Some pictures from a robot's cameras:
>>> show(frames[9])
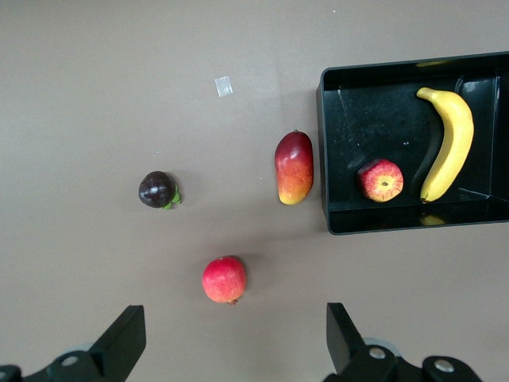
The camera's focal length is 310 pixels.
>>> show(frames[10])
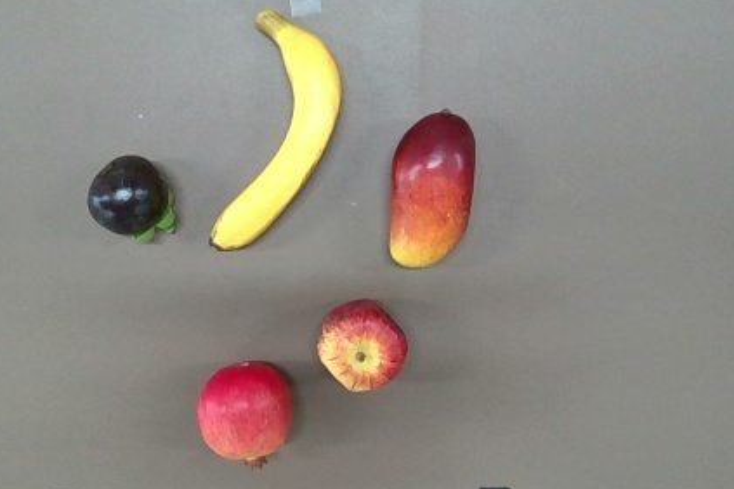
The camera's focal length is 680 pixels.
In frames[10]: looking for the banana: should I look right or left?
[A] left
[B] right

A

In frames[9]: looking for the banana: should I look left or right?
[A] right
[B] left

A

